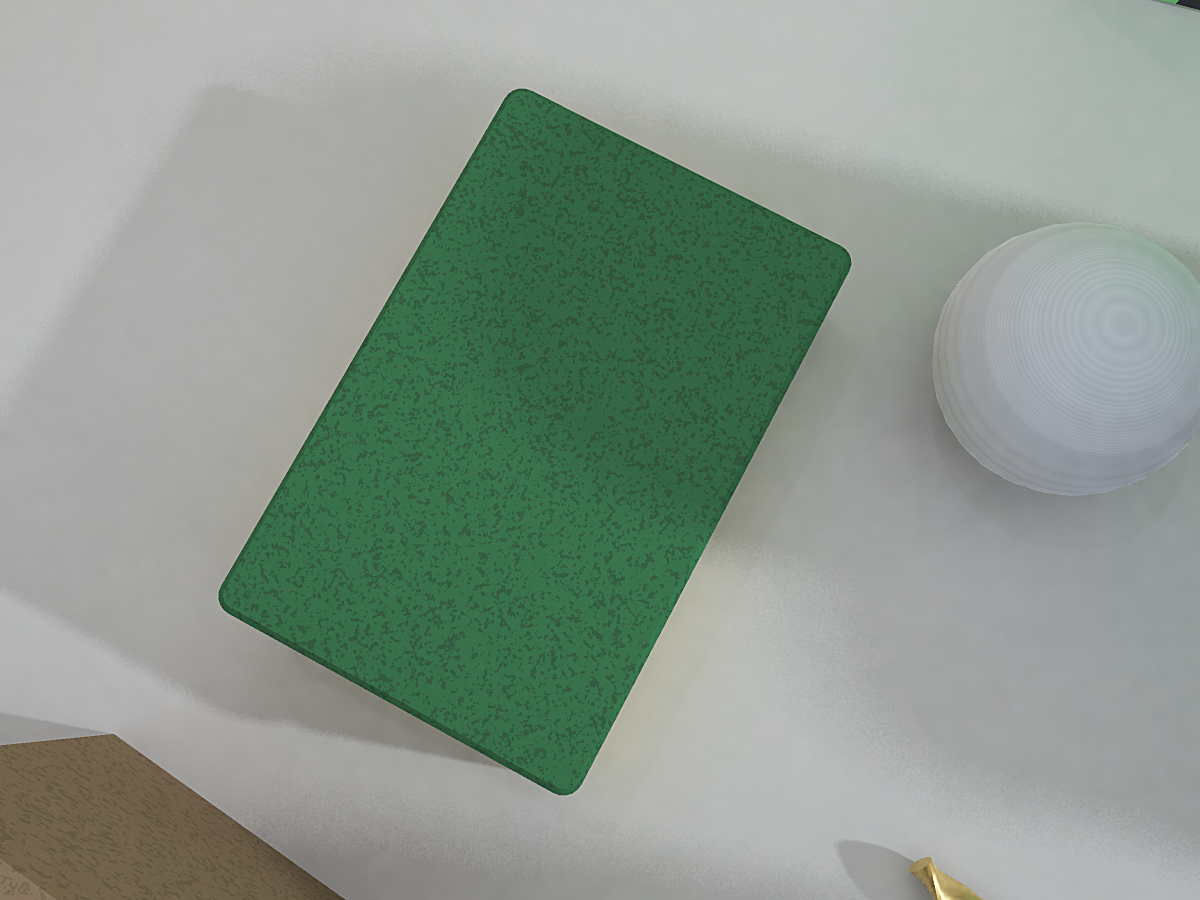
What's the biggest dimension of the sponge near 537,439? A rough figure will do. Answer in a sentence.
In real life, the sponge near 537,439 is about 9 cm long.
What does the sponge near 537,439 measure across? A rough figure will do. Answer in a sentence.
The true width of the sponge near 537,439 is 6 cm.
